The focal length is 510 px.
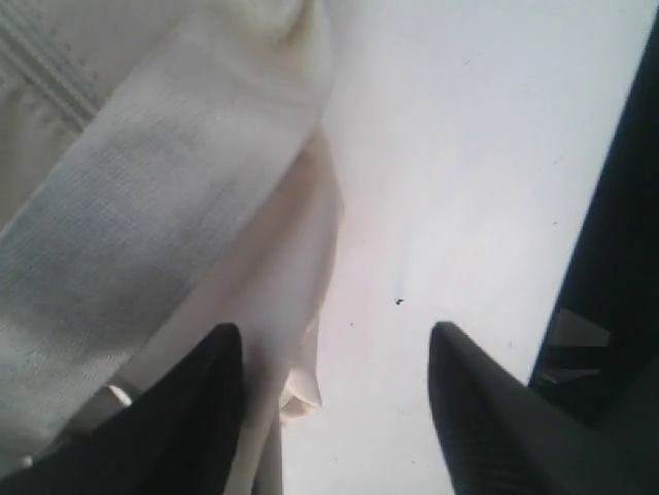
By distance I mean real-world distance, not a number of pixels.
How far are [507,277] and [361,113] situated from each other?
0.102 m

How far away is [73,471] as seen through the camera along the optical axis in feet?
0.209

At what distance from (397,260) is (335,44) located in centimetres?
9.3

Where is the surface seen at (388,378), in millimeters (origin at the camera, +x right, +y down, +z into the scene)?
(30, 75, 247)

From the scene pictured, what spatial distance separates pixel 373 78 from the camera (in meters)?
0.189

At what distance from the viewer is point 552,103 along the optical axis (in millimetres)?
203

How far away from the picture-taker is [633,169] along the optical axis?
0.715 feet

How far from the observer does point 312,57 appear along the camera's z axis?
0.175 metres

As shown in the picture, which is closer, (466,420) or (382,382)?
(466,420)

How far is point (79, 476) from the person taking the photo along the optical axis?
0.062 metres

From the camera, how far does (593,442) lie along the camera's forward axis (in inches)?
2.79

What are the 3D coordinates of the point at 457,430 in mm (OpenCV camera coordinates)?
(25, 39, 98)

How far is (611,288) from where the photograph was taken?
241 mm

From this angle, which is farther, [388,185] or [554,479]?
[388,185]

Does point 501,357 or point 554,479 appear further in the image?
point 501,357

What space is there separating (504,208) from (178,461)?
0.178 meters

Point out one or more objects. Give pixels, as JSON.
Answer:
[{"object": "pale webbing strap", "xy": [155, 206]}]
